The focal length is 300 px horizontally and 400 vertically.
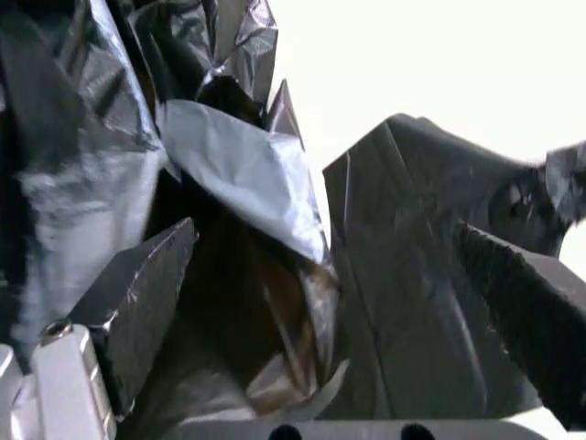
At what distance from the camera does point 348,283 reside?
0.432 metres

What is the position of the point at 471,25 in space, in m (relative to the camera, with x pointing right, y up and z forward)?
(0.259, 0.209, 0.414)

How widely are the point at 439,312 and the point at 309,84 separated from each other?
1.225 ft

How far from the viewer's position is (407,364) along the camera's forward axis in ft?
1.229

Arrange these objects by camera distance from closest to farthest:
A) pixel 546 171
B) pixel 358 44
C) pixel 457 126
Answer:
pixel 546 171 < pixel 457 126 < pixel 358 44

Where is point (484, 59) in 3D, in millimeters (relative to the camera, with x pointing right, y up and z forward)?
(268, 167, 399)

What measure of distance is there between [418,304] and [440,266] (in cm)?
4.5

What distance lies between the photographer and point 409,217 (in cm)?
38.8

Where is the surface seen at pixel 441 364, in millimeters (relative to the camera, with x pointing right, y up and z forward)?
(184, -128, 353)

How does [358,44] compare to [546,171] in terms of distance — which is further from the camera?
[358,44]

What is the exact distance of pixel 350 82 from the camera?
0.513 metres

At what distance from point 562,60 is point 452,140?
0.467 ft

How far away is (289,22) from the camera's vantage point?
0.612m

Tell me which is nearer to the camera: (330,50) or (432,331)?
(432,331)

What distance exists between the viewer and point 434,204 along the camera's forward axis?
37.3 cm

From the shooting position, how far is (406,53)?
1.519 ft

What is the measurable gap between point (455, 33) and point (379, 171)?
19.4 centimetres

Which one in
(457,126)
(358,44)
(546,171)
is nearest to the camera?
(546,171)

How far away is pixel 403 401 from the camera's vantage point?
0.373m

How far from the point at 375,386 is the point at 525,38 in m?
0.390

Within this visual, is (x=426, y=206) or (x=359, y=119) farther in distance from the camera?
(x=359, y=119)

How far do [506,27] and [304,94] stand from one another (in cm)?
31.6

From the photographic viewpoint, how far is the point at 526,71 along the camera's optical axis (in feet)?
1.214
